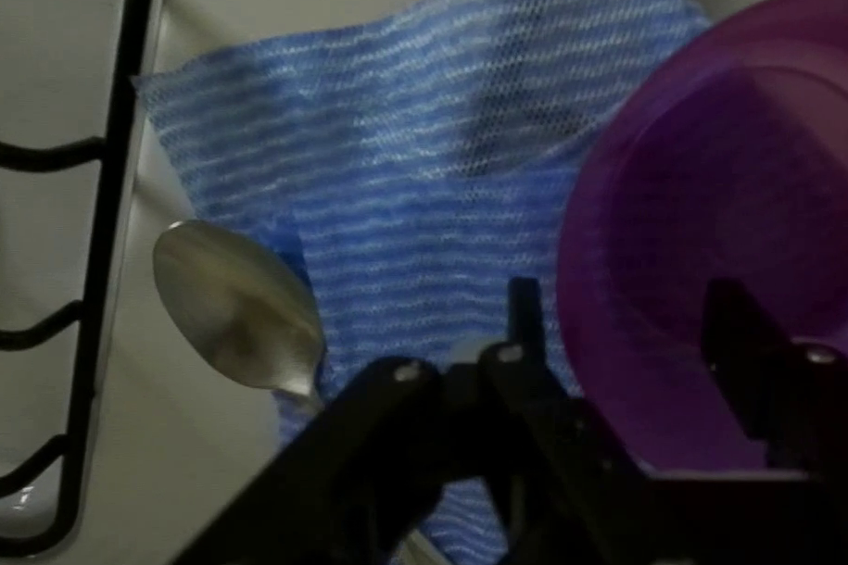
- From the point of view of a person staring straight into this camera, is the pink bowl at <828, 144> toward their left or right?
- Left
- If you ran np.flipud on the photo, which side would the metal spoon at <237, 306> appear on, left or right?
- Left
